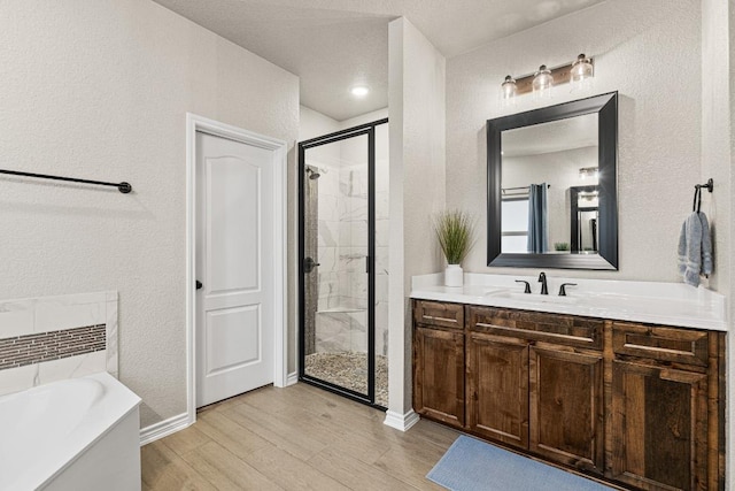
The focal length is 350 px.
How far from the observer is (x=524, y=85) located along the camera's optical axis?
2.54 m

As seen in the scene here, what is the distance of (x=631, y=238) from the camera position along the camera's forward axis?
2152 mm

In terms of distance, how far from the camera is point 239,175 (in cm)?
281

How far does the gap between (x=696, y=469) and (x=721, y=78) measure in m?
1.72

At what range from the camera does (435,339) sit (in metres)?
2.29

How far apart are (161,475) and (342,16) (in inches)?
117

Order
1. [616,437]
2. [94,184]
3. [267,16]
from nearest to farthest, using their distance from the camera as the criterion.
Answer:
[616,437], [94,184], [267,16]

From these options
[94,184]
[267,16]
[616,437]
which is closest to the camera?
[616,437]

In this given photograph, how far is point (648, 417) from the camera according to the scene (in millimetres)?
1600

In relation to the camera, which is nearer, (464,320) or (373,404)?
(464,320)

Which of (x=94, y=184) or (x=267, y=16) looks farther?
(x=267, y=16)

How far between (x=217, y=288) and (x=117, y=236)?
0.79 m

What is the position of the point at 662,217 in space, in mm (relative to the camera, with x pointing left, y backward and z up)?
(-1738, -2059, 163)

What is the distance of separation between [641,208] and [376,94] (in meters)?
2.54

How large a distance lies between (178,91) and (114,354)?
5.63 feet

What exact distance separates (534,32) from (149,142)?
8.94ft

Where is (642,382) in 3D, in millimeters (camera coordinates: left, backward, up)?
(-1275, -1617, -634)

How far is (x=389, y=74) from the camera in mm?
2428

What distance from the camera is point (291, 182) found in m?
3.13

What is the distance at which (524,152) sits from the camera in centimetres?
256

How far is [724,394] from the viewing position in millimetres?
1449

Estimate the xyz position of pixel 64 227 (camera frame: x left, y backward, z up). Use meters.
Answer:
(1.63, -1.88, 0.10)

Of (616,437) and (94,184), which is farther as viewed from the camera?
(94,184)
